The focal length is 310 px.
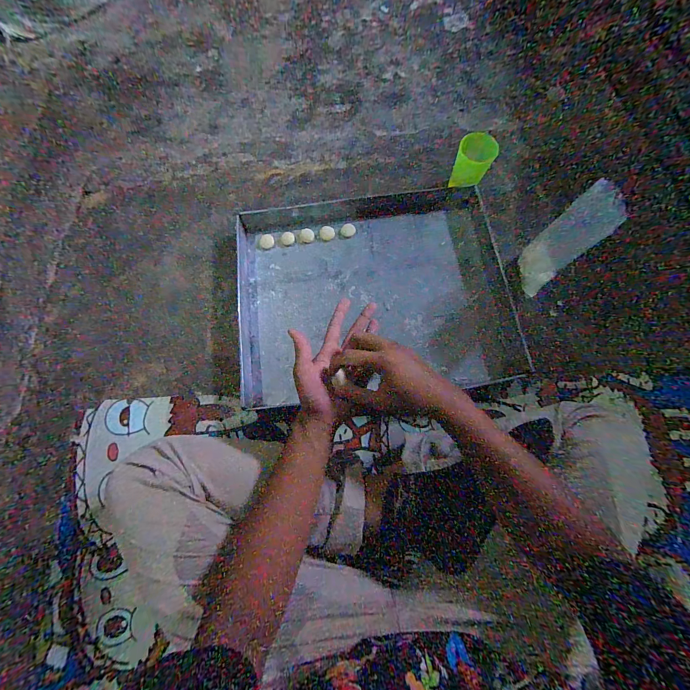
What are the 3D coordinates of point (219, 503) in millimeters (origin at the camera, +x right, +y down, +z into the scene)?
(-164, 207, 401)

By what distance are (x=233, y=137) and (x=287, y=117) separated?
5.77 inches

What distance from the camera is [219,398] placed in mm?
597

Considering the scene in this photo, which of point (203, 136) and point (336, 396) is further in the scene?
point (203, 136)

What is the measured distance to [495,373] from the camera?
49.2 centimetres

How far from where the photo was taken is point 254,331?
0.62 m

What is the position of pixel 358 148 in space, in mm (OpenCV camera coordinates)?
(32, -469, 733)

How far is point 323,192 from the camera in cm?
70.1

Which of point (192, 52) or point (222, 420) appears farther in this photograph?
point (192, 52)

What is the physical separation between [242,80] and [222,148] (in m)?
0.23

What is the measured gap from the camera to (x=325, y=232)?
0.68m

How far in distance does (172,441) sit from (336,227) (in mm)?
519

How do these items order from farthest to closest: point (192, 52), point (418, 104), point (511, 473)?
point (192, 52), point (418, 104), point (511, 473)

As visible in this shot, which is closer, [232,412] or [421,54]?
[232,412]

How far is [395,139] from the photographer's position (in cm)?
73.1

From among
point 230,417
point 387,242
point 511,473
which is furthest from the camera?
point 387,242

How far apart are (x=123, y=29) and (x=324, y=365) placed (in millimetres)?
1168

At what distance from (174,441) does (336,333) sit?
0.901 feet

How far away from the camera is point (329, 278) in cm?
65.6

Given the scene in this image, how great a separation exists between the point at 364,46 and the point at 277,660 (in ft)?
4.08

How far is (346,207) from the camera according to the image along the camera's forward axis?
0.68m

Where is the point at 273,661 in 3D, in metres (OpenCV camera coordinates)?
(-0.076, 0.338, 0.327)

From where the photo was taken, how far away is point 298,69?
811 millimetres
